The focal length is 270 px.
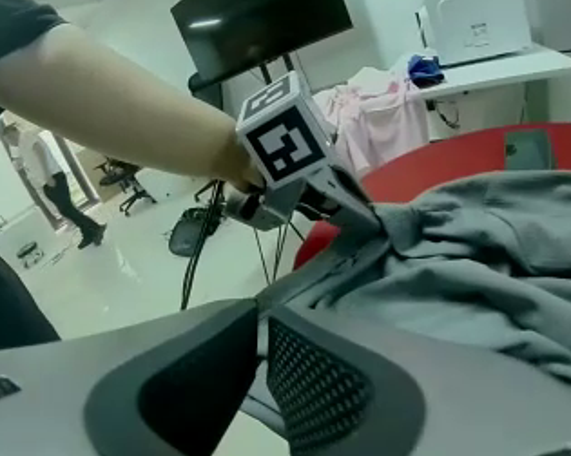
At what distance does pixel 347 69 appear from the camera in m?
1.667

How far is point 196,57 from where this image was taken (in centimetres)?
174.0

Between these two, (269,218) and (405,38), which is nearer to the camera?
(269,218)

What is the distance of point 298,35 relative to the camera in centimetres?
133.9

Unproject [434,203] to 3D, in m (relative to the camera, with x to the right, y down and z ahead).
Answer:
(0.175, -0.023, 0.304)

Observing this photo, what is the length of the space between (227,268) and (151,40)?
2.635 meters

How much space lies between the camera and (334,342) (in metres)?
0.087

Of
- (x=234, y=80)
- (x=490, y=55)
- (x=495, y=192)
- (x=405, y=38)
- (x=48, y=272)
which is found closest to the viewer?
(x=495, y=192)

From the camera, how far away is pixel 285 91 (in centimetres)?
21.6

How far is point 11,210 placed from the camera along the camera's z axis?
2844 mm

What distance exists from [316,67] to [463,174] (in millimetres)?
1746

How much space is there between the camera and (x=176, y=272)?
1794 mm

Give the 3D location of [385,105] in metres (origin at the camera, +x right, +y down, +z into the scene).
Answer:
(0.276, -0.321, 0.671)

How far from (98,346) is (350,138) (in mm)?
702

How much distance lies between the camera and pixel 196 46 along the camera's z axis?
5.511 feet

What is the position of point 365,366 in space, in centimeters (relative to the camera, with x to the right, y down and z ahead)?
(2.4, 4.2, 8.1)

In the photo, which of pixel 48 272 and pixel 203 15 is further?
pixel 48 272

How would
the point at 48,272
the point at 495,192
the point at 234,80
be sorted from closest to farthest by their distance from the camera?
the point at 495,192, the point at 234,80, the point at 48,272

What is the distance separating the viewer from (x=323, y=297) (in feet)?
0.980

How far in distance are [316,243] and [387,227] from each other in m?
0.121

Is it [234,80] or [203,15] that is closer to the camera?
[203,15]

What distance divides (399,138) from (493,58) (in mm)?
423

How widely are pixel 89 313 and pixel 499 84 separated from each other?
251.0 centimetres
